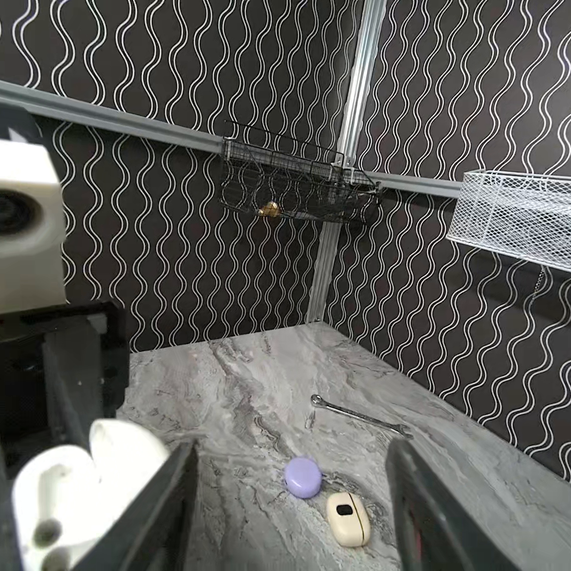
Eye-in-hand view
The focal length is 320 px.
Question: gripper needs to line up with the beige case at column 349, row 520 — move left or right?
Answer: Right.

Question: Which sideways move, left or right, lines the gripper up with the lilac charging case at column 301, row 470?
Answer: Right.

